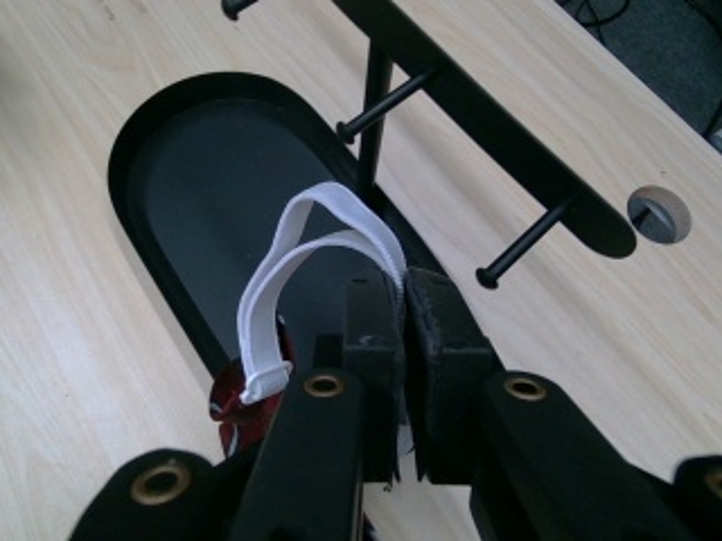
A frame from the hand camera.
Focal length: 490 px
<question>Along the viewing direction, how far away is the black hook rack at x=502, y=125, in centimeters? Write not visible for anything that's not in the picture.</question>
<answer>About 16.3 centimeters.</answer>
<question>How far from the camera would you say the point at x=522, y=289 is, in centimeters?</question>
<answer>About 34.4 centimeters.</answer>
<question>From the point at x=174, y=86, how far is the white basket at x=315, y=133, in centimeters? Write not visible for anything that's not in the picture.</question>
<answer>not visible</answer>
